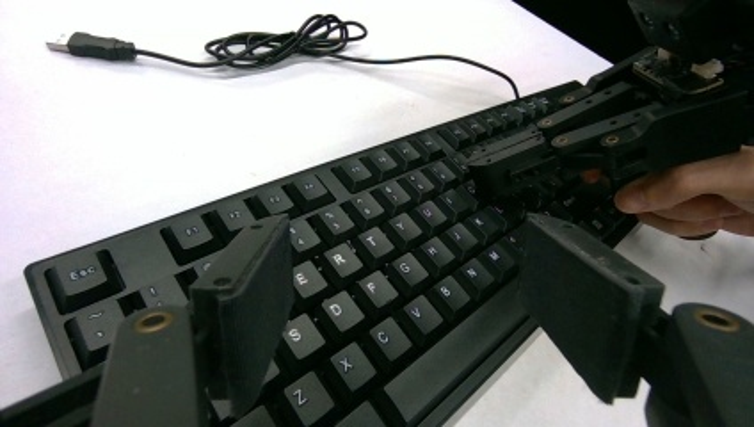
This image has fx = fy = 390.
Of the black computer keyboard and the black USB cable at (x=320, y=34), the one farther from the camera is the black USB cable.
